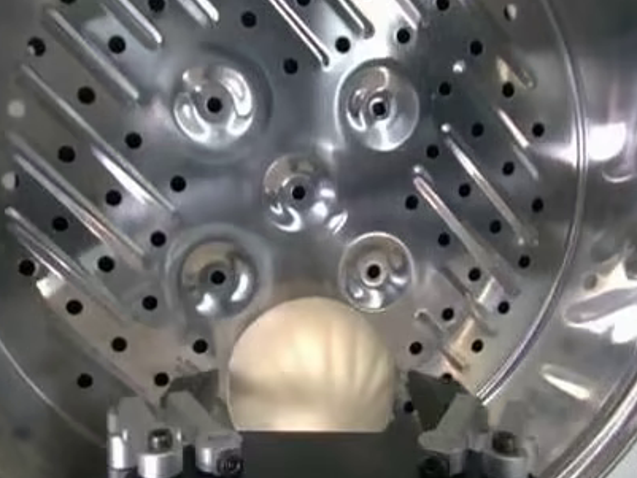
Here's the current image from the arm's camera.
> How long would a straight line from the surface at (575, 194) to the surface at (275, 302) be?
6.1 inches
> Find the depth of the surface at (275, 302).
9.5 inches
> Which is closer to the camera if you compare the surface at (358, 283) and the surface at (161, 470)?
the surface at (161, 470)
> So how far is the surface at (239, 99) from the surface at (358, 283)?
3.9 inches
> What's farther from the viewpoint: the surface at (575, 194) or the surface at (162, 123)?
the surface at (575, 194)
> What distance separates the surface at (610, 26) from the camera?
9.1 inches
